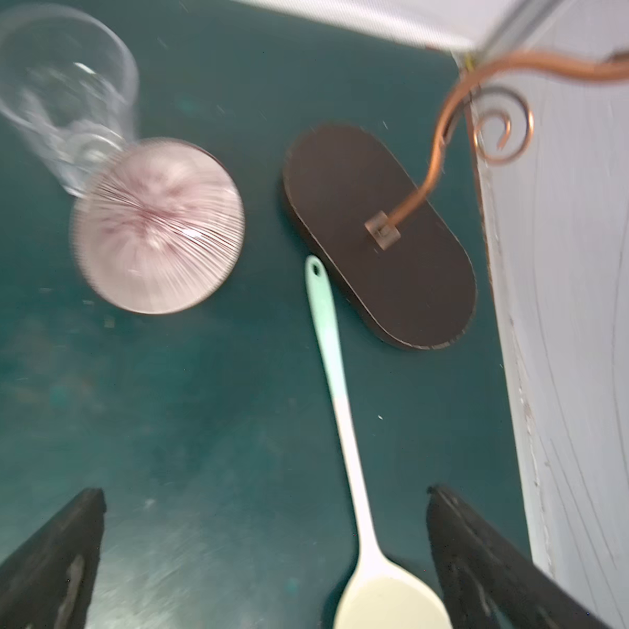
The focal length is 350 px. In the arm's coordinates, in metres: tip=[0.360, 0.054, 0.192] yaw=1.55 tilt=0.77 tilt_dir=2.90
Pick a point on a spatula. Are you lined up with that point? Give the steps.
Spatula: at (340, 414)
Where the gripper would land if it went straight down: (213, 449)
Offset right in the image ≈ 0.099 m
Offset up in the image ≈ 0.025 m
Image right, in the arm's axes = (cos(yaw), sin(yaw)) = (cos(1.55), sin(1.55)) = (0.021, 1.000)
Image up, in the arm's axes = (-sin(yaw), cos(yaw)) = (-1.000, 0.021)
Move = offset right × image right + offset up × image up = 0.099 × (0.021, 1.000) + 0.025 × (-1.000, 0.021) = (-0.023, 0.100) m
Target = tip + move = (0.360, 0.054) + (-0.023, 0.100) = (0.337, 0.154) m
Distance to move = √((-0.023)² + 0.100²) = 0.103 m
Lined up (within 0.02 m)? 0.103 ≥ 0.02, so no
